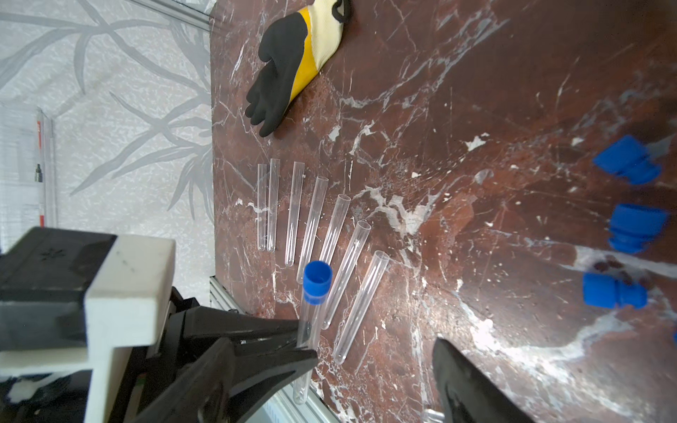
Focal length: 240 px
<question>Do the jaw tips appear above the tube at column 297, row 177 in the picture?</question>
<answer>no</answer>
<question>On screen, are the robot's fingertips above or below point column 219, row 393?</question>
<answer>above</answer>
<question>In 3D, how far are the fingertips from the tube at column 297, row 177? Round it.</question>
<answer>around 11 in</answer>
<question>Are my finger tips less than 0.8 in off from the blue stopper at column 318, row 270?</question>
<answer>no</answer>
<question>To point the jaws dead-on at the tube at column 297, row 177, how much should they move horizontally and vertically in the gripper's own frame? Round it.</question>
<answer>left: 2 in; down: 1 in</answer>
